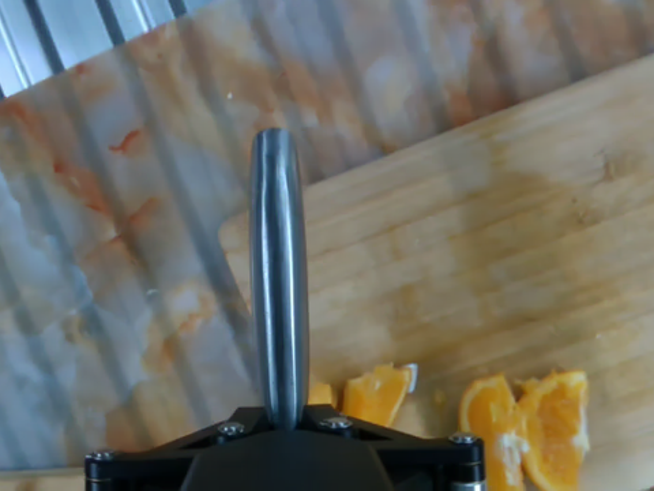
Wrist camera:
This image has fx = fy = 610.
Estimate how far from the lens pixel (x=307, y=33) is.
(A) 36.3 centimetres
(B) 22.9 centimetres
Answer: (A) 36.3 centimetres
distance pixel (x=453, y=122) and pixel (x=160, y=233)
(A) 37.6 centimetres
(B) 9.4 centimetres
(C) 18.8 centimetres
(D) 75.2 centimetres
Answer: (C) 18.8 centimetres
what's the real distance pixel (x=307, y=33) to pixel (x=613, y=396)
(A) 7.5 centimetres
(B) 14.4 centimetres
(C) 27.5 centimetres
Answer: (C) 27.5 centimetres
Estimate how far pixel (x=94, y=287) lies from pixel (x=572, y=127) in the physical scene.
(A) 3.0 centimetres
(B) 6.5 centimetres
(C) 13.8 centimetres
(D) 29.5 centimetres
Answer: (D) 29.5 centimetres
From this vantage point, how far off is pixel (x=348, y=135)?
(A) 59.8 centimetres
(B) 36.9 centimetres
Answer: (B) 36.9 centimetres
